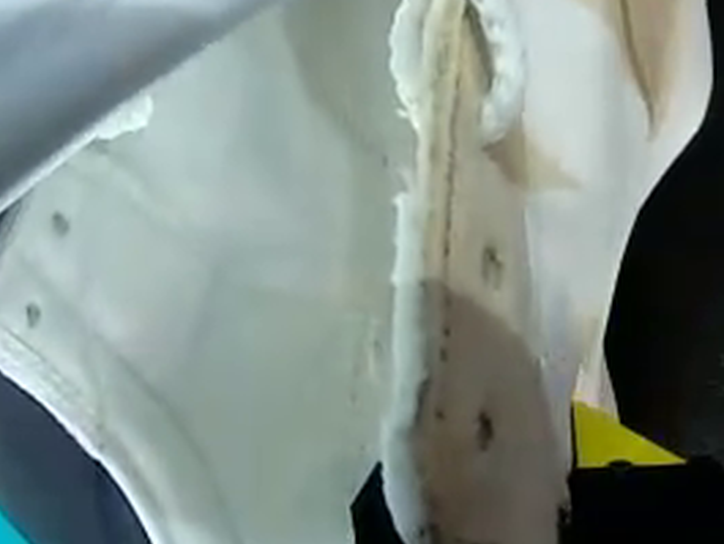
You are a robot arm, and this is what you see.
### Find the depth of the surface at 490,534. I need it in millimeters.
71 millimeters

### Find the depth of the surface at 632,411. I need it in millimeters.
146 millimeters

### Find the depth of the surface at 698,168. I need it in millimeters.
125 millimeters

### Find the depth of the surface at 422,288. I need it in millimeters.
71 millimeters

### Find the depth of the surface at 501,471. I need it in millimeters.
74 millimeters

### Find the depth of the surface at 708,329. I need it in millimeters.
131 millimeters

